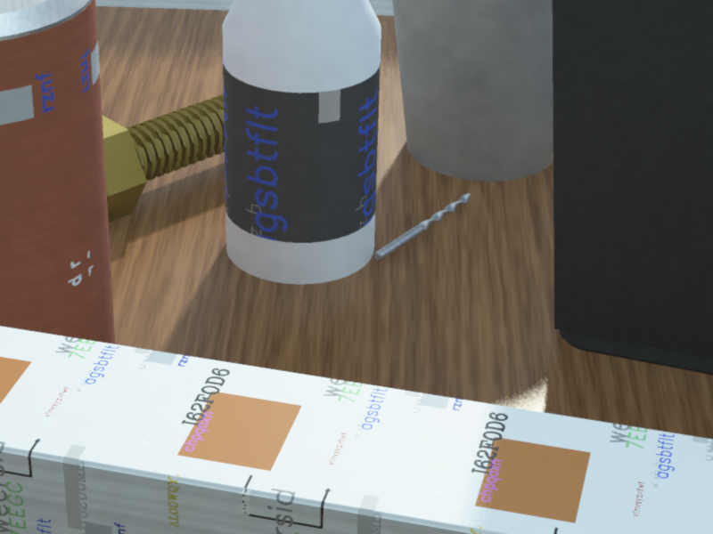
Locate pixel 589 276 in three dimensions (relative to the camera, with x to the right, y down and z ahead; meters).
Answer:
(0.066, 0.003, 0.485)

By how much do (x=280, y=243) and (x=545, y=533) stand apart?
0.25 meters

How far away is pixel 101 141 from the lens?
0.45 metres

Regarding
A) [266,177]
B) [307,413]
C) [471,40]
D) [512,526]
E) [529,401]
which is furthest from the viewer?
[471,40]

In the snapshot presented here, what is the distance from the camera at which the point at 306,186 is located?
52.4 cm

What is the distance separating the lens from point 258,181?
52.7 centimetres

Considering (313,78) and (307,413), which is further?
(313,78)

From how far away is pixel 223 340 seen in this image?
0.51 metres

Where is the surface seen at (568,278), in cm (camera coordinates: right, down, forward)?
(6.0, 0.3, 48.8)

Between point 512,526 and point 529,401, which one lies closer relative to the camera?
point 512,526

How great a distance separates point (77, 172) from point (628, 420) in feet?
0.55

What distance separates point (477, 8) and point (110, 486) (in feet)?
0.95

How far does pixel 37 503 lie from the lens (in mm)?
322

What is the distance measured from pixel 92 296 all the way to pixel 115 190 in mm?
101

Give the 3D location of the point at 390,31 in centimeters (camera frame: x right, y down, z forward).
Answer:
(1.4, -9.8, 72.0)

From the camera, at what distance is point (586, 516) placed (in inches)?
11.96

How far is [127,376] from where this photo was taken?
13.32 inches

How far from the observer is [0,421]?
0.32m

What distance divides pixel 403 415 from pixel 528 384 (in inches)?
6.78

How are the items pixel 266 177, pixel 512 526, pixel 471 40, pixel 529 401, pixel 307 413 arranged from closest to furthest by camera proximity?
pixel 512 526
pixel 307 413
pixel 529 401
pixel 266 177
pixel 471 40

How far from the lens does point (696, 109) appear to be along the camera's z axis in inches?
16.58

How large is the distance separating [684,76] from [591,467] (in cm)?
13.3
